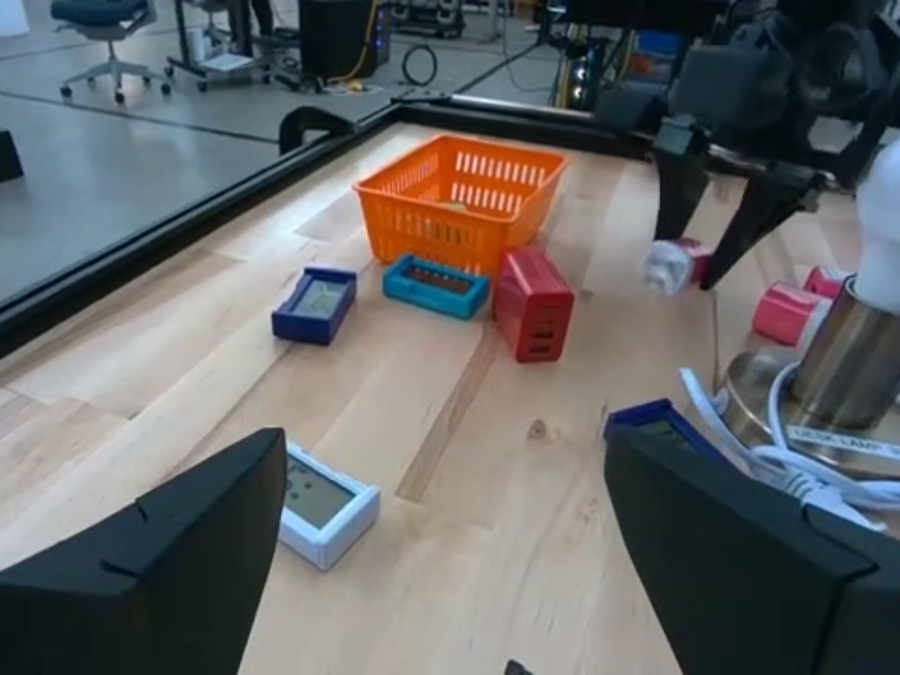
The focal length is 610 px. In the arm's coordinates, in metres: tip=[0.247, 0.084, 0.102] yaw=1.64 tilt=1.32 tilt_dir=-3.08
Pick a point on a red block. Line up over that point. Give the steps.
Red block: pixel (535, 310)
Where the gripper would land: below the picture
Error right in the picture ≈ 0.067 m
Error up in the picture ≈ 0.199 m
Picture right, in the arm's axes = (cos(yaw), sin(yaw)) = (cos(1.64), sin(1.64)) = (-0.069, 0.998)
Picture up, in the arm's axes = (-sin(yaw), cos(yaw)) = (-0.998, -0.069)
Move = error right × picture right + error up × picture up = 0.067 × (-0.069, 0.998) + 0.199 × (-0.998, -0.069) = (-0.203, 0.053) m
Goal = tip + move = (0.247, 0.084) + (-0.203, 0.053) = (0.044, 0.137) m
Distance to move = √((-0.203)² + 0.053²) = 0.210 m
Lined up already (within 0.02 m)? 0.210 ≥ 0.02, so no
